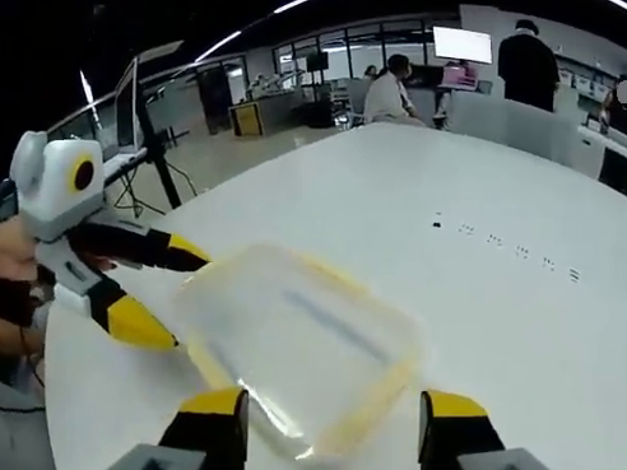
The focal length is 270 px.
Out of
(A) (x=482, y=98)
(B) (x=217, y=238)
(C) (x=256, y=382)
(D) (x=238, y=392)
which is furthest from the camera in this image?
(A) (x=482, y=98)

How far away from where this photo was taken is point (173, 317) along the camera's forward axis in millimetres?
274

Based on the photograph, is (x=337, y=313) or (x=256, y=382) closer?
(x=256, y=382)

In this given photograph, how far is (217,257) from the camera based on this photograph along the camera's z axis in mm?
364

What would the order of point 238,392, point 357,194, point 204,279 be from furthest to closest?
point 357,194 > point 204,279 > point 238,392

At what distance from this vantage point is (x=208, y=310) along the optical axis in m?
0.279

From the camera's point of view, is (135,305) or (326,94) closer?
(135,305)

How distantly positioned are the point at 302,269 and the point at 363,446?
207mm

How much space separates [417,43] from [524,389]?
4.560 metres

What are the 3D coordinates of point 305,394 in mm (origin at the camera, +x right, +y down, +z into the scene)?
(-8, 126, 186)

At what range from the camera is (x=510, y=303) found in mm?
219

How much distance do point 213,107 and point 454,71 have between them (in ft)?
15.274

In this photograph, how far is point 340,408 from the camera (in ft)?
0.563

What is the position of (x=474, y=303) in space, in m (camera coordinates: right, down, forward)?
(0.163, 0.067, 0.230)

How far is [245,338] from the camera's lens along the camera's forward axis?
0.241 m

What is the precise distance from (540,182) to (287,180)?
1.937 feet

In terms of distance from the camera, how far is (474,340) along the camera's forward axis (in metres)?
0.196

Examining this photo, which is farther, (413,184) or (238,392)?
(413,184)

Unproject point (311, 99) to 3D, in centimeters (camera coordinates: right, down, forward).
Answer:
(-6.1, -230.3, 415.1)

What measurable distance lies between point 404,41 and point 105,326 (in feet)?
15.409

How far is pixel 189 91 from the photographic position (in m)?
4.520

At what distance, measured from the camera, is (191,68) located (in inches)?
171.25

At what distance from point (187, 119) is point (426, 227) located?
5.666m
